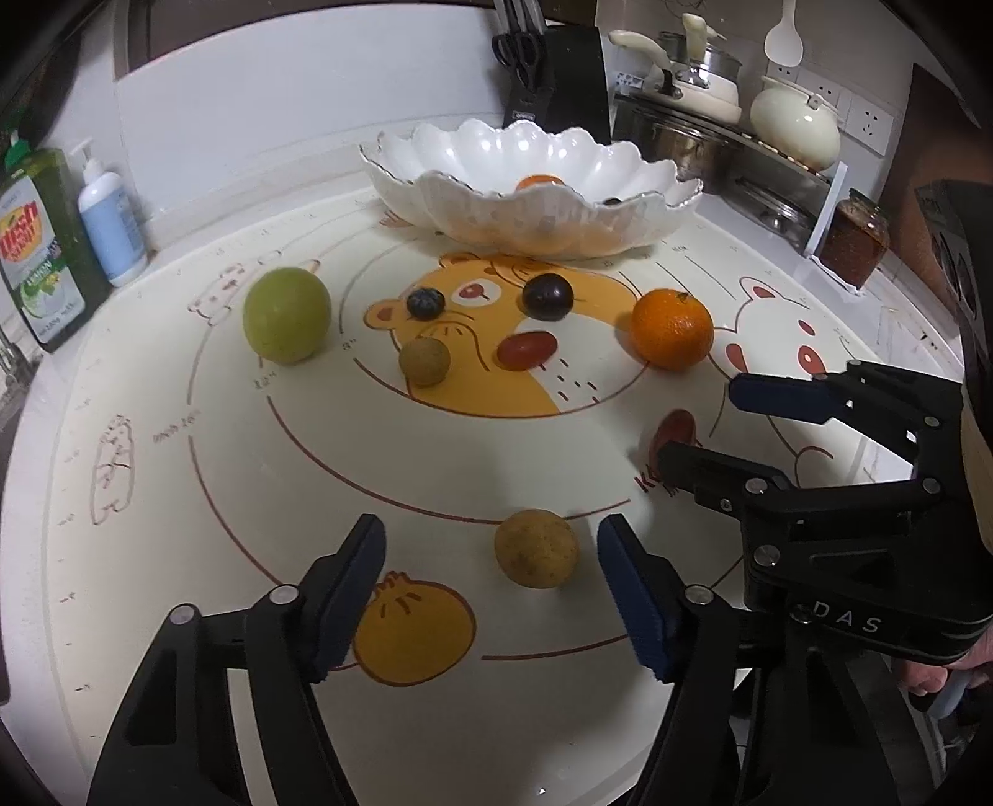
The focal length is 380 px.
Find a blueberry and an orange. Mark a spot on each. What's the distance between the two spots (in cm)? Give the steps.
Blueberry: pixel (426, 303), depth ≈ 19.6 cm
Orange: pixel (670, 323), depth ≈ 17.1 cm
Difference across the image ≈ 12.5 cm
Depth difference = 19.6 - 17.1 = 2.5 cm
Straight-line distance = √(difference across the image² + depth difference²) = √(12.5² + 2.5²) = 12.7 cm
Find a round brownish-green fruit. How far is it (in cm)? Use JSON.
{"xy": [287, 306], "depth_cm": 15.3}
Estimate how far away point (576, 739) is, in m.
0.090
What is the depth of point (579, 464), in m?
0.155
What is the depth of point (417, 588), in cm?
12.1
